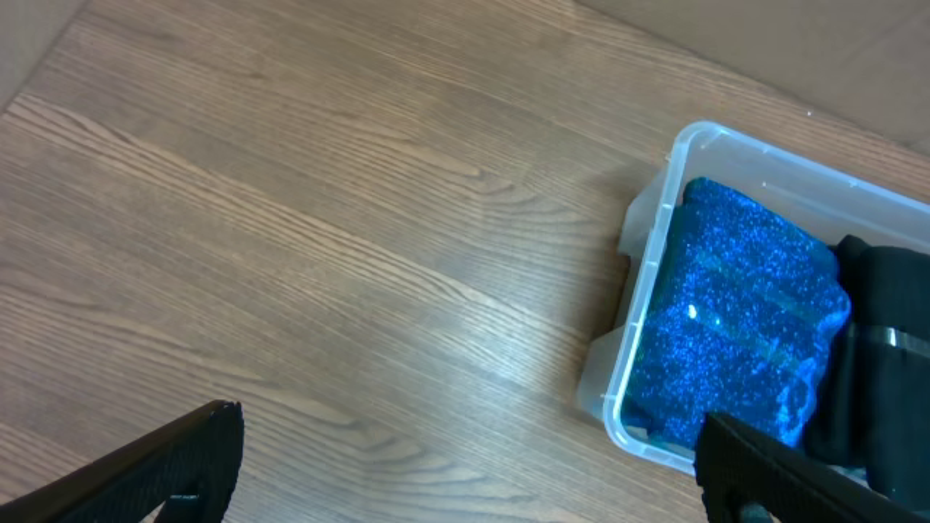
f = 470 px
(1) Say the depth of the sparkly blue cloth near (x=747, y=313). Answer in m. Just the number.
Solution: 0.369
(2) How much lateral travel brings the tool tip in line with the sparkly blue cloth? Answer in m. Just the number. Positive means right.
Solution: +0.221
